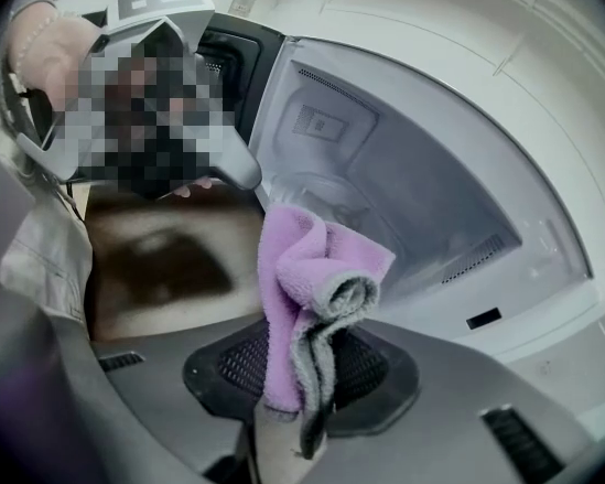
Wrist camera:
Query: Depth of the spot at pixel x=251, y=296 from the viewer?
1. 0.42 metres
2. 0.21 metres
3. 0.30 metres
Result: 2
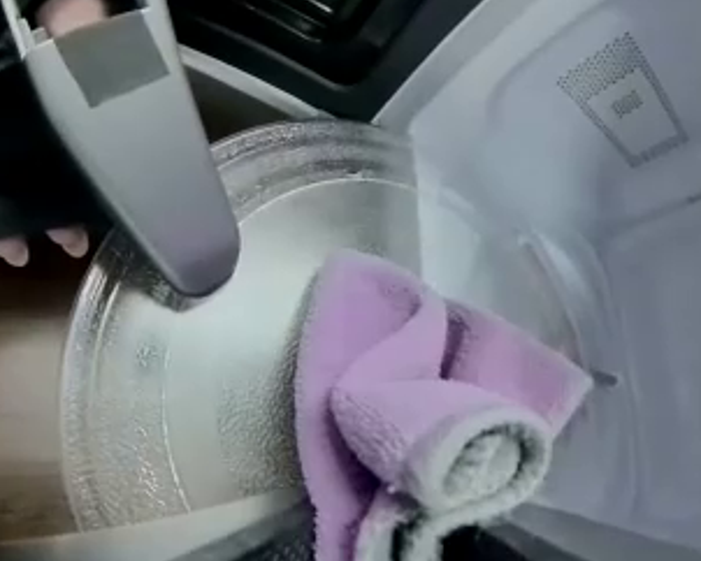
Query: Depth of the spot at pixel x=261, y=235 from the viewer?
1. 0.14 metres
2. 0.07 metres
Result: 1
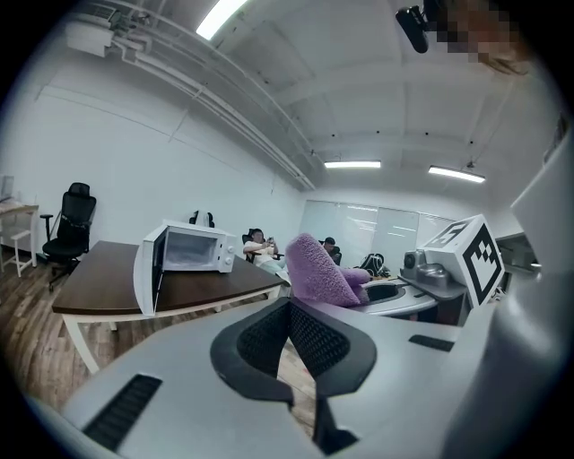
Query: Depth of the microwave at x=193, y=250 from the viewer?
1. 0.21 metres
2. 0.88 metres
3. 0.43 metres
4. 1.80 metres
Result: 2
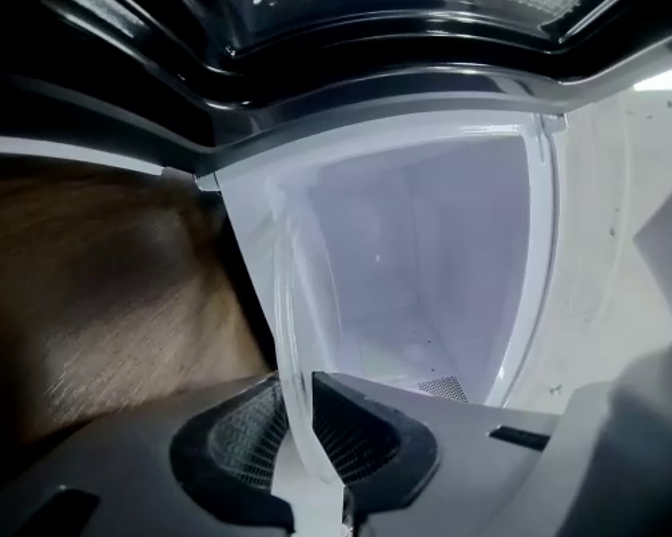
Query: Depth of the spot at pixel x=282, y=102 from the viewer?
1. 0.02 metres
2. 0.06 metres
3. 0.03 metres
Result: 2
